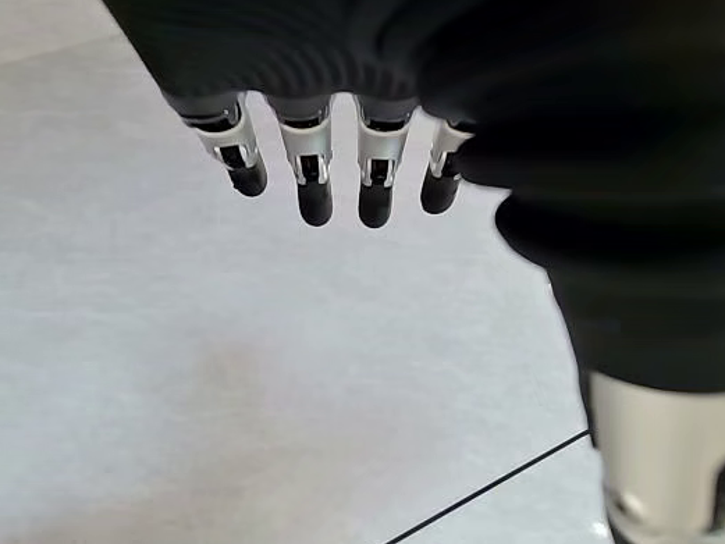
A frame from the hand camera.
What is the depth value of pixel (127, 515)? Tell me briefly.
49.6 cm from the camera.
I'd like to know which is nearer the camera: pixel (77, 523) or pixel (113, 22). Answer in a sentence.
Pretty sure it's pixel (77, 523).
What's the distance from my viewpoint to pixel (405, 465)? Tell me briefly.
Somewhere near 54.9 cm.
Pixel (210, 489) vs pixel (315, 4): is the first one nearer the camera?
Nope
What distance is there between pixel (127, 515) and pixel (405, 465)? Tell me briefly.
33.0 cm or so.
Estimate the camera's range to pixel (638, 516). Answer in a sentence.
I'd say 13.3 cm.
